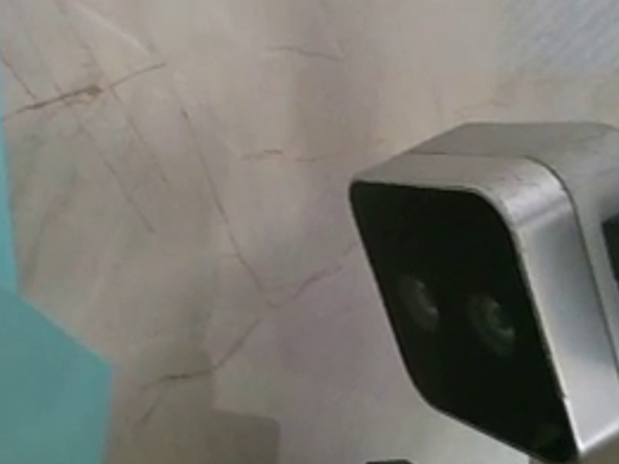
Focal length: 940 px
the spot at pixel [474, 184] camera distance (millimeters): 118
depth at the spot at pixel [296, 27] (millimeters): 155
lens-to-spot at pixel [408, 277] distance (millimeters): 140
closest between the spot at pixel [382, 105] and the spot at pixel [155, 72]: spot at pixel [155, 72]
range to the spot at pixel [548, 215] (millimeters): 115
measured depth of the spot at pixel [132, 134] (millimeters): 125
